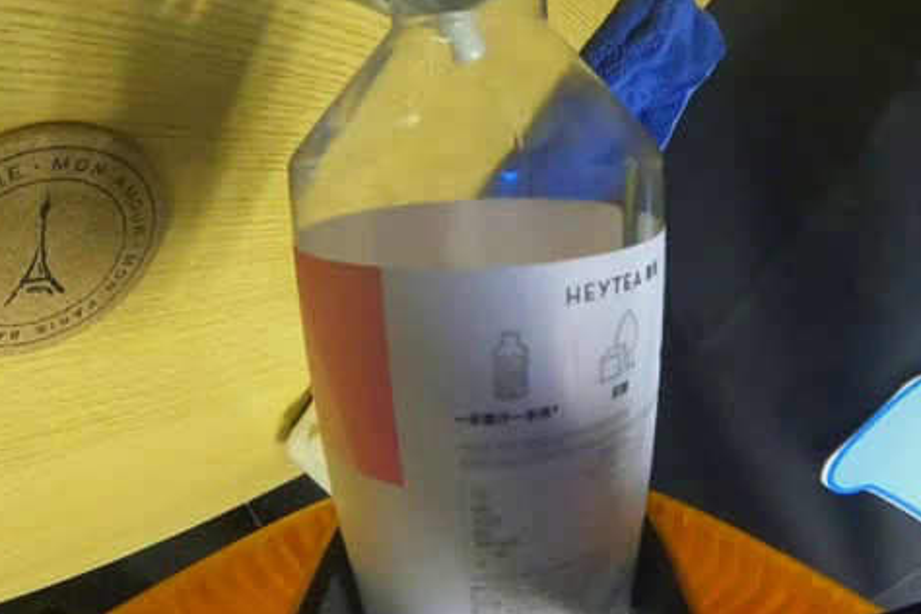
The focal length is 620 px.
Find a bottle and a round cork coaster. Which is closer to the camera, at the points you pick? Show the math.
Bottle: pixel (473, 173), depth ≈ 8.0 cm
Round cork coaster: pixel (24, 232), depth ≈ 14.3 cm
Compare the depths: 8.0 < 14.3
Closer to the camera: bottle
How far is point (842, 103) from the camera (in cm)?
43.6
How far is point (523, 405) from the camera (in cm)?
8.3
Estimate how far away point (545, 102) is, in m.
0.09
